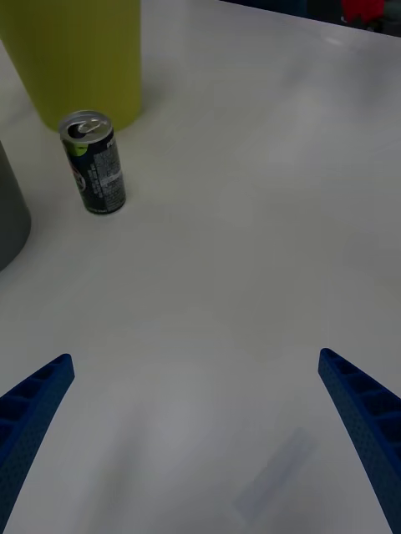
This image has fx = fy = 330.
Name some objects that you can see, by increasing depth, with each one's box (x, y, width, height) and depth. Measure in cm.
black soda can: [59, 111, 67, 103]; 31.0 cm
yellow-green plastic bin: [0, 0, 140, 129]; 37.6 cm

